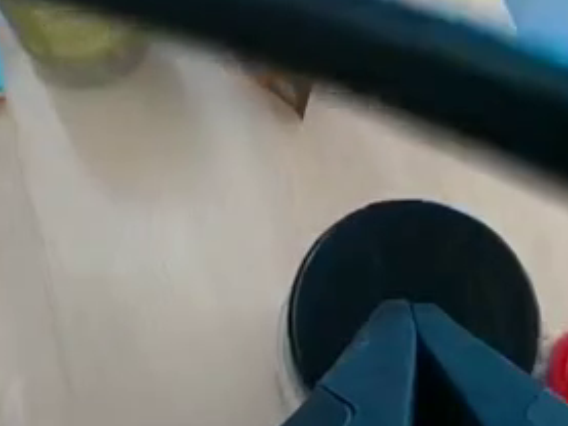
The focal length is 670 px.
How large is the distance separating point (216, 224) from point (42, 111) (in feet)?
0.24

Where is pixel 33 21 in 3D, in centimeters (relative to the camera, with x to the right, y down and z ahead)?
(-7.5, -5.8, 21.0)

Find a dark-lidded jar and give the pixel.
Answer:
(409, 281)

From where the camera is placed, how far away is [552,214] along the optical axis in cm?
23.4

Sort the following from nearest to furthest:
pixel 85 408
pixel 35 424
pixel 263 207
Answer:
pixel 85 408 < pixel 263 207 < pixel 35 424

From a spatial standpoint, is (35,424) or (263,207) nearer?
(263,207)

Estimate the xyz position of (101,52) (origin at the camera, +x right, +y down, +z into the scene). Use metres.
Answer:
(-0.061, -0.054, 0.231)

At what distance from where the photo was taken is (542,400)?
0.225ft

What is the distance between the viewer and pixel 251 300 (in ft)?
0.73

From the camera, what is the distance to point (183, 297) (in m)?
0.22

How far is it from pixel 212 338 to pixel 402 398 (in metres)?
0.15

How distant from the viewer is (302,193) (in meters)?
0.23

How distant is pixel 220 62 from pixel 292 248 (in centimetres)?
7.6

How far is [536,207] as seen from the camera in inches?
9.23

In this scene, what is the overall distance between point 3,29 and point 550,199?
0.21 m

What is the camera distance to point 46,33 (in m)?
0.22

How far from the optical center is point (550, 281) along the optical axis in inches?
8.90

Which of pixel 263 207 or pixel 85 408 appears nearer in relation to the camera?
pixel 85 408
